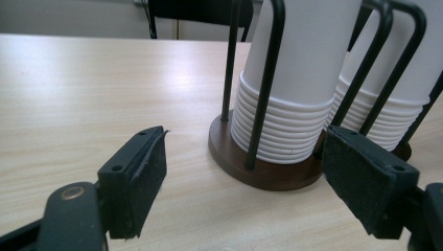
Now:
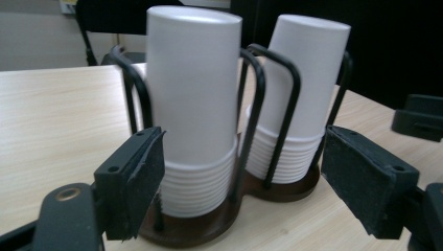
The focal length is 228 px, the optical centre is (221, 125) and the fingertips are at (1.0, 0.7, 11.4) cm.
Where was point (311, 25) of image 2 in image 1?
out of view
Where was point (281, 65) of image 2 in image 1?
[404, 12]
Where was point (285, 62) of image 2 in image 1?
[411, 6]
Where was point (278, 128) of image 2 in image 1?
[380, 86]
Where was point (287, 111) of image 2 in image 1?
[398, 65]
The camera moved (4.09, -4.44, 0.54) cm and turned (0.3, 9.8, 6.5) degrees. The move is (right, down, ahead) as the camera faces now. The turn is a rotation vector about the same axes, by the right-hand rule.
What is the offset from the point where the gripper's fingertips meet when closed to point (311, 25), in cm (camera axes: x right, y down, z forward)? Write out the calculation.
Match in image 1: out of view, so can't triangulate
Estimated depth ≈ 15.4 cm
Right of the camera = (x - centre x) * depth / focal length = (311 - 221) * 15.4 / 228 = 6.1 cm
Down from the camera = (y - centre y) * depth / focal length = (25 - 125) * 15.4 / 228 = -6.8 cm
From the fingertips = (right, down, depth) - fingertips = (6.1, -6.8, 15.4) - (1.0, 0.7, 11.4) = (5.1, -7.5, 4.0) cm
Between the fingers? no
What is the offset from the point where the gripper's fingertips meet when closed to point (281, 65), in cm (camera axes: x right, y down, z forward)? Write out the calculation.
Match in image 1: (404, 12)
Lens distortion: small
Without the rotation = (404, 12) rotated by (-0.3, -9.8, -6.5) degrees = (335, 9)
Parallax in y = 9 - 65 = -56 px
Pixels from centre = 9 - 125 = -116 px
Depth = (focal length * move down - pixels from centre * move ahead) / parallax = (228 * (-4.44) - (-116) * 0.54) / (-56) = (-1012.32 - (-62.64)) / (-56) = -949.68 / (-56) = 17.0 cm
Right of the camera = (x - centre x) * depth / focal length = (281 - 221) * 17.0 / 228 = 4.5 cm
Down from the camera = (y - centre y) * depth / focal length = (65 - 125) * 17.0 / 228 = -4.5 cm
From the fingertips = (right, down, depth) - fingertips = (4.5, -4.5, 17.0) - (1.0, 0.7, 11.4) = (3.5, -5.2, 5.6) cm
Between the fingers? no
